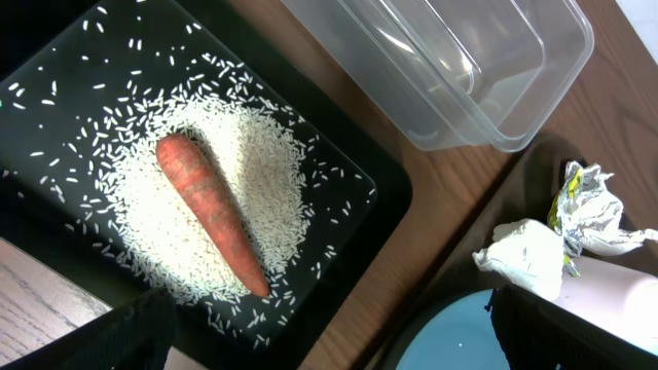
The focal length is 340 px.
Please estimate the fingertips' distance from the black tray at (35,215). Answer: 21.9 centimetres.
How far left/right must the TCP travel to sit in line with the brown tray at (521,200)? Answer: Right 19.4 centimetres.
How much approach distance remains between the fingertips and the brown tray at (521,200)? Answer: 22.7 centimetres.
